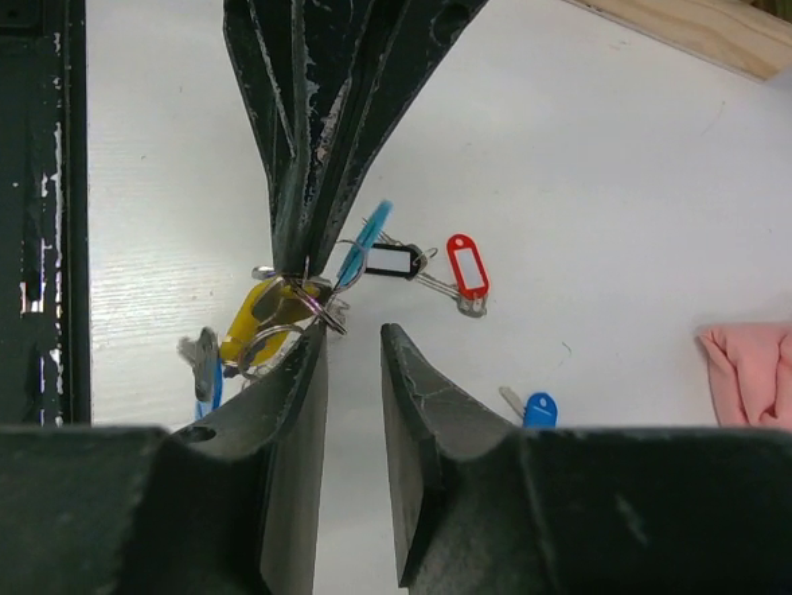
If the gripper closed right now aiming at the blue-tagged key at (x=542, y=412), on which side of the gripper, from the camera's view, would the blue-tagged key at (x=542, y=412) be left behind, right or left?
A) right
B) left
A

If the blue-tagged key at (x=542, y=412) were pushed directly toward the centre of the photo, which way would it move in the image, right or left?
A) left
B) right
A

